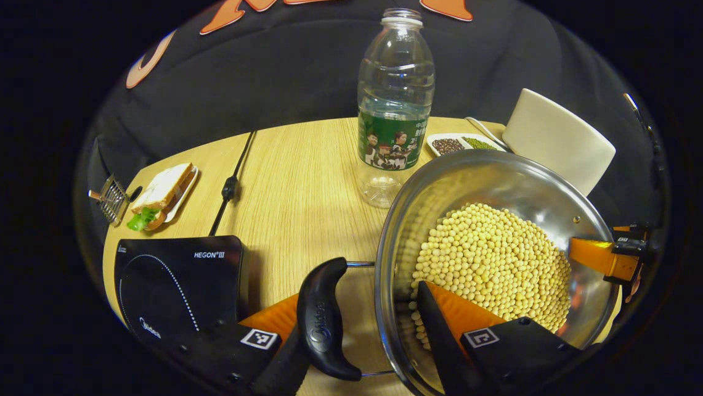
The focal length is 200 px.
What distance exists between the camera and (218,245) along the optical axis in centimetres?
14.1

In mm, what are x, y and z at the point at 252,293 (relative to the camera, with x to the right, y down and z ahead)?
(-100, 105, 153)

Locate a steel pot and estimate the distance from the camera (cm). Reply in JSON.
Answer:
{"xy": [498, 176], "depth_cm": 16.3}

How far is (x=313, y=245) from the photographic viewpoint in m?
0.195

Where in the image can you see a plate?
[183,197]

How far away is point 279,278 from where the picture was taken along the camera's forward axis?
167 mm

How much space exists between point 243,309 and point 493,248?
23.1 centimetres

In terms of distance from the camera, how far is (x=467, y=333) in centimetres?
5.8

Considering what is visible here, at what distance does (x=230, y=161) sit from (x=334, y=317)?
0.344 metres

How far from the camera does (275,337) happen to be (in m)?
0.063

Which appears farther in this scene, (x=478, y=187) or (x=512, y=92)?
(x=512, y=92)

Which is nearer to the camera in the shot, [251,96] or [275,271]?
[275,271]

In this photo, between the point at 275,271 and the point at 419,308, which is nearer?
the point at 419,308

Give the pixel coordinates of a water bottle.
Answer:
(396, 102)

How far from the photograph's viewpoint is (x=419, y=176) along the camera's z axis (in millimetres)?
138

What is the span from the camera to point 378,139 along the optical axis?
0.508 feet

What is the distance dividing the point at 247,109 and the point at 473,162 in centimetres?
44.0

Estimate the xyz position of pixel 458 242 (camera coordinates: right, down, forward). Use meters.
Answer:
(0.100, 0.047, 0.159)

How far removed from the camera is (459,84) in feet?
1.088

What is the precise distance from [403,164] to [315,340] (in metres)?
0.167

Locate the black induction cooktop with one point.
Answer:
(171,282)
